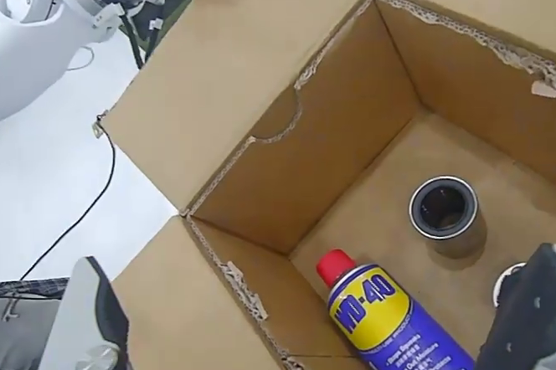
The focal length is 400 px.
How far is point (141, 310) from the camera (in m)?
0.303
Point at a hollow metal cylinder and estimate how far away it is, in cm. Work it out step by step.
Pixel: (439, 203)
Edges: (415, 228), (479, 208)
Size in pixels = sqrt((479 - 415)^2 + (228 - 208)^2) = 67 px
True size ≈ 5.0 cm
Depth = focal length * true size / size in pixels = 400 * 5.0 / 67 = 29.9 cm
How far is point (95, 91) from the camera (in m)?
1.948
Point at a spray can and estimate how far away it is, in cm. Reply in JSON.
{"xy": [424, 369], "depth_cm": 28.8}
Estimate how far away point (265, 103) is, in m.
0.312
